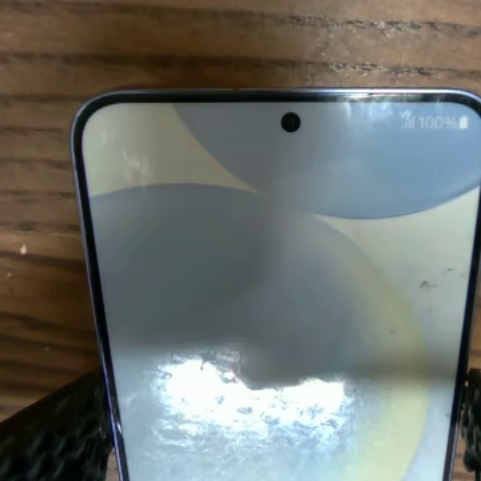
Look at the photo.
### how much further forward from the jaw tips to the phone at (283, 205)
0.8 centimeters.

